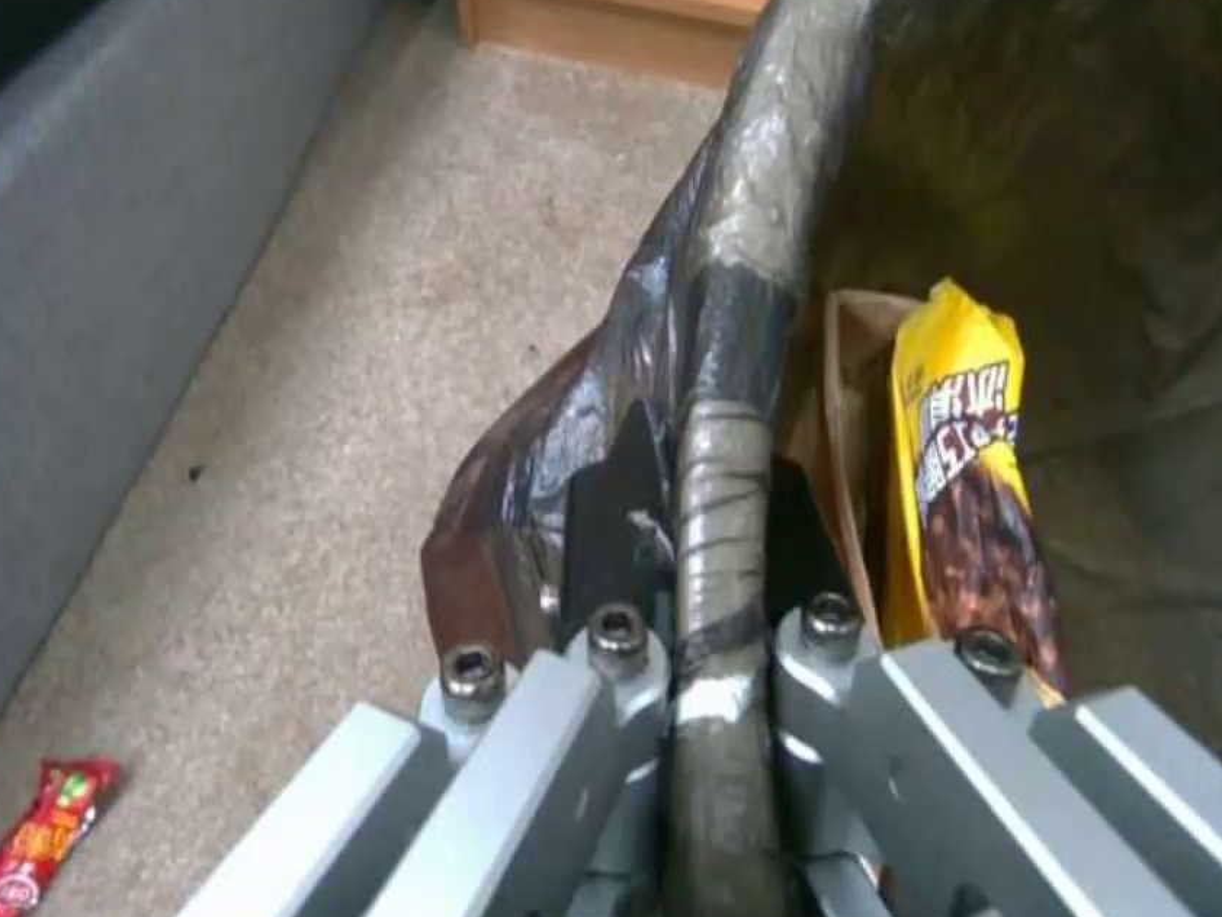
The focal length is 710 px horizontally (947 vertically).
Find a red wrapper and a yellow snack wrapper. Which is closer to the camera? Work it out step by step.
Red wrapper: pixel (73, 788), depth ≈ 35.6 cm
Yellow snack wrapper: pixel (964, 570), depth ≈ 20.5 cm
Compare the depths: 20.5 < 35.6
Closer: yellow snack wrapper
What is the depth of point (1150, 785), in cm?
6.9
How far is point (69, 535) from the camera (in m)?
0.41
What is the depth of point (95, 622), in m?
0.41
